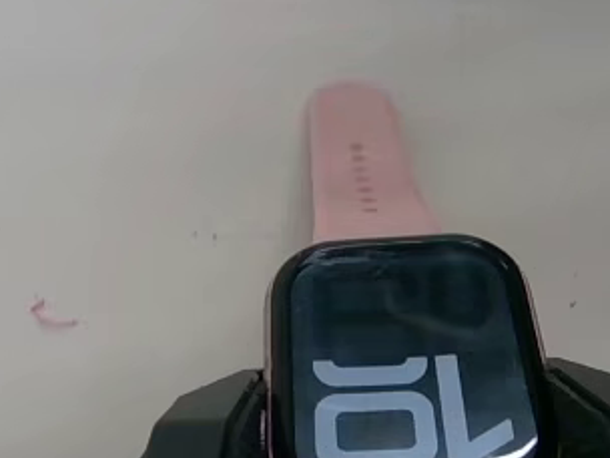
how far is the spot at column 536, row 392 from the spot at column 444, row 149 in real life
Use centimetres.
=> 10.7 cm.
Tell me how far it is between the spot at column 390, row 276 and the spot at column 446, row 372. Use centimetres.
=> 1.6 cm.
Of the spot at column 536, row 392 and the spot at column 444, row 149, which one is farther from the camera?
=> The spot at column 444, row 149.
Say the depth of the spot at column 390, row 276. Use centimetres.
=> 10.3 cm.
How far does the spot at column 181, row 402 lie from the point of view of this shot (centimetres)?
=> 8.9 cm.
How long would a straight line from the spot at column 332, row 364 to the spot at column 181, row 402 be (centimetres)?
=> 1.8 cm.
